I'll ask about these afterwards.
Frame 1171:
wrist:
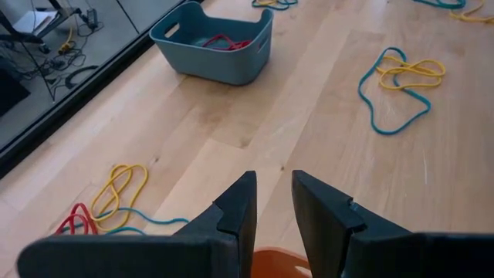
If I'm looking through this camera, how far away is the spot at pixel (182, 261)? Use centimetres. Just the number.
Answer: 3.6
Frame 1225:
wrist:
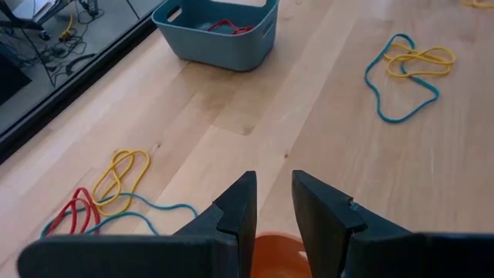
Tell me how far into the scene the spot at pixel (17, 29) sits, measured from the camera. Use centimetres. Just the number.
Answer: 208.1
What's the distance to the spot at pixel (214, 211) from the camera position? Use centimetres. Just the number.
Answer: 6.8
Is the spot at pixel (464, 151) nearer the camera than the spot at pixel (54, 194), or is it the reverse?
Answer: spot at pixel (464, 151)
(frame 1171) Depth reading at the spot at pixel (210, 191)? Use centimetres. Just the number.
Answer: 24.4
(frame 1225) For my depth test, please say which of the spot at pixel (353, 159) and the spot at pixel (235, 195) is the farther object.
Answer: spot at pixel (353, 159)
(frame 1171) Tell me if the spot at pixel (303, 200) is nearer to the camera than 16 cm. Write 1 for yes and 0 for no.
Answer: 1
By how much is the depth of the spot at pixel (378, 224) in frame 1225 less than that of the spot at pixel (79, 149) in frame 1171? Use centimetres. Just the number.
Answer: 24.3
